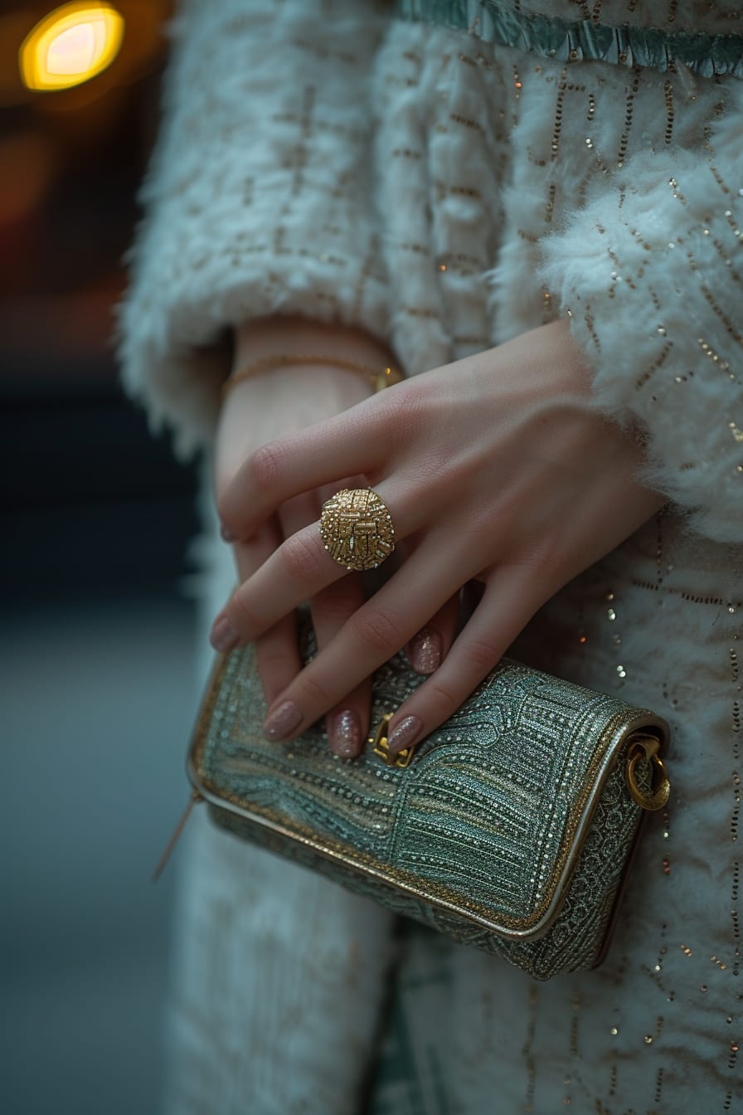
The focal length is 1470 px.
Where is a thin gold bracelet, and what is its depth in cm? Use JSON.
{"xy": [313, 357], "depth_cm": 60.1}
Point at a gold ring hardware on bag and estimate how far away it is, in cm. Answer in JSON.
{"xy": [656, 773], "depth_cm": 50.1}
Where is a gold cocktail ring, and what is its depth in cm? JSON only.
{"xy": [356, 528], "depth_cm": 50.2}
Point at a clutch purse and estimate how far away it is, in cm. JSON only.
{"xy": [453, 806], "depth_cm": 50.4}
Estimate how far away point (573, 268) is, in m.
0.50
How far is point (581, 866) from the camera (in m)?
0.48
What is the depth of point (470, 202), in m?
0.56
